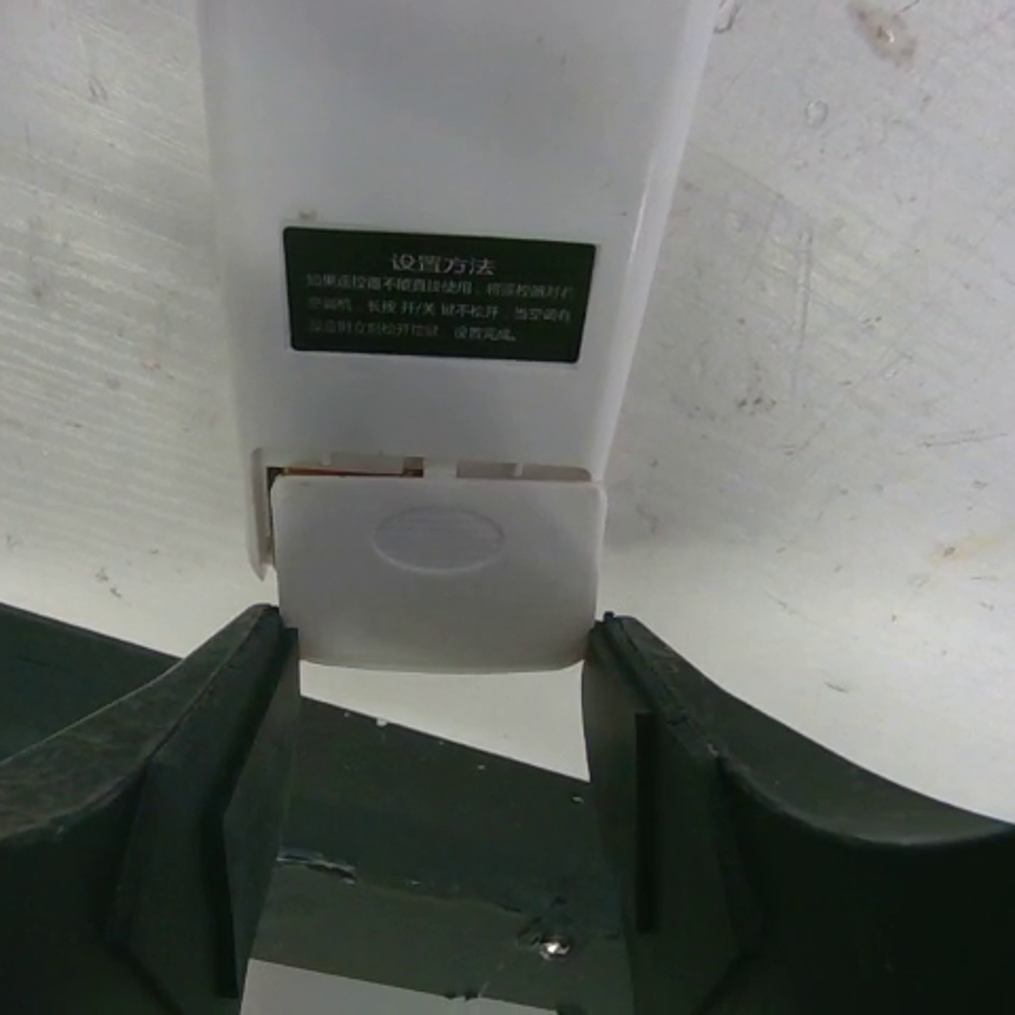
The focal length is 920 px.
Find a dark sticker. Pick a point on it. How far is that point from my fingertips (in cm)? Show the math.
Where the fingertips would meet: at (440, 619), depth ≈ 14.9 cm
Dark sticker: at (400, 294), depth ≈ 11.0 cm
Ahead = object depth - fingertip depth = 11.0 - 14.9 = -3.9 cm
Right of the fingertips ≈ -0.4 cm
Down from the fingertips ≈ -4.4 cm
Straight-line distance = √(ahead² + right² + down²) = √((-3.9)² + (-0.4)² + (-4.4)²) = 5.9 cm
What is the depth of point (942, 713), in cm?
20.3
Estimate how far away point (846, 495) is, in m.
0.16
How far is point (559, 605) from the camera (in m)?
0.14
